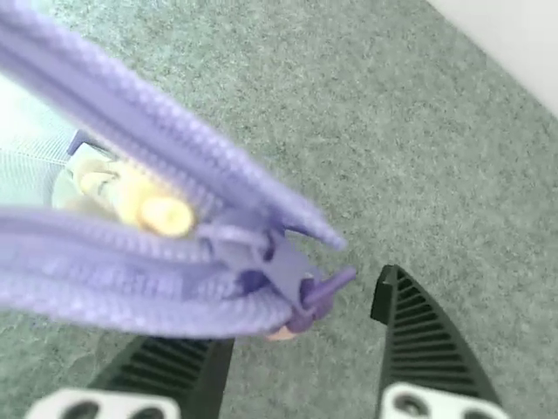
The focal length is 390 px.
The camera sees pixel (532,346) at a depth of 28.2 centimetres.
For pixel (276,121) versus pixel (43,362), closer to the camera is pixel (43,362).
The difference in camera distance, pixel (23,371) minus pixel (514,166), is -11.4 centimetres.
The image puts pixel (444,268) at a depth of 28.6 centimetres.
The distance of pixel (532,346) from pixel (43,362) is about 31.7 centimetres.
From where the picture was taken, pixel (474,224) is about 30.3 centimetres away.
